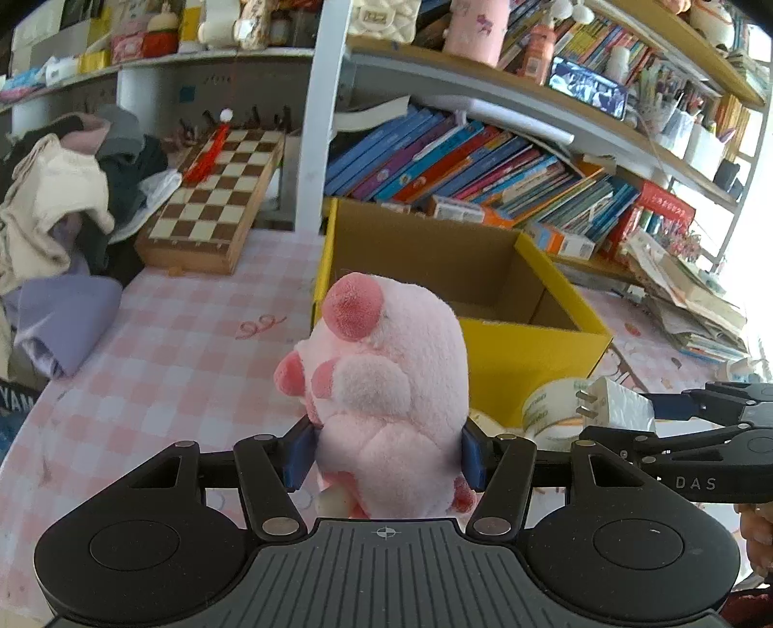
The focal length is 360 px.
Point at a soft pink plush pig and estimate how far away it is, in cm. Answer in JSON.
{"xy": [387, 387], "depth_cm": 11.0}
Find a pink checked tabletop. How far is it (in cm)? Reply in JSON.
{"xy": [169, 338], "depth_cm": 32.1}
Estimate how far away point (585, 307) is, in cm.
28.9
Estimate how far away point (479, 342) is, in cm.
24.3
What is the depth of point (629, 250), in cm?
57.5
